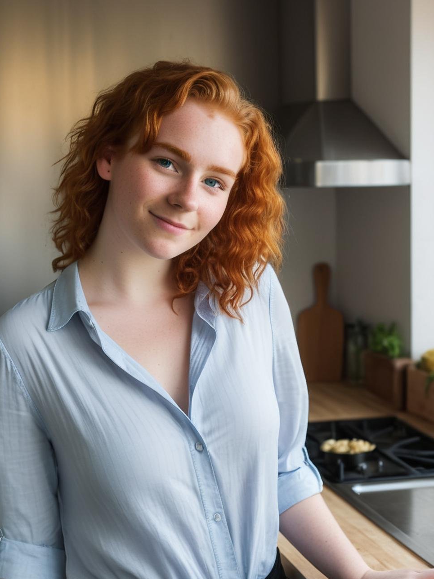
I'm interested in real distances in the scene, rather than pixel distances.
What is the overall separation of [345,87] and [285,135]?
1.16ft

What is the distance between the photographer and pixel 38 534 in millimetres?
1107

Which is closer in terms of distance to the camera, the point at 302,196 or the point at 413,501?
the point at 413,501

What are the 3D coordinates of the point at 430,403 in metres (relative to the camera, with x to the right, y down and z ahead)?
(0.60, 0.32, 2.22)

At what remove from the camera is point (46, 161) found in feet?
8.84

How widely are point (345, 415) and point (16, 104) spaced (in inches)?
58.2

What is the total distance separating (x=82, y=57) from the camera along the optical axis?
2.67 m

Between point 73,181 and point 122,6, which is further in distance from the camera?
point 122,6

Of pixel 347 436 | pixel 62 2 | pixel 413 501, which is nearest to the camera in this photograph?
pixel 413 501

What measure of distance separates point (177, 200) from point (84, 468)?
1.24ft

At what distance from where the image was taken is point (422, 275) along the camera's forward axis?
2.37m

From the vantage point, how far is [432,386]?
2209 millimetres

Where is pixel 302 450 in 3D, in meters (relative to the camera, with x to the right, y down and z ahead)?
(0.14, 0.27, 1.32)

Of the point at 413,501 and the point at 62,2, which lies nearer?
the point at 413,501

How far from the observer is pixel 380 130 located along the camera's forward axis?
247 centimetres

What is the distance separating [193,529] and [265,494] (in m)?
0.13

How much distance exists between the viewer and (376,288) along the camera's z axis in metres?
2.61

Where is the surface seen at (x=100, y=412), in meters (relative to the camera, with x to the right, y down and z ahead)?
(-0.16, 0.16, 1.05)

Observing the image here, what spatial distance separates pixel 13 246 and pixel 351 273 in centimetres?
118

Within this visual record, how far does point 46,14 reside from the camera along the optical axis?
2618 millimetres

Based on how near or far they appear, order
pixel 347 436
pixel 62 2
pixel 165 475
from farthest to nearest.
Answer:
pixel 62 2 > pixel 347 436 > pixel 165 475

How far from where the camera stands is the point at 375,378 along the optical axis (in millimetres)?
2532

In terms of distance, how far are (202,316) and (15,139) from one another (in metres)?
1.70
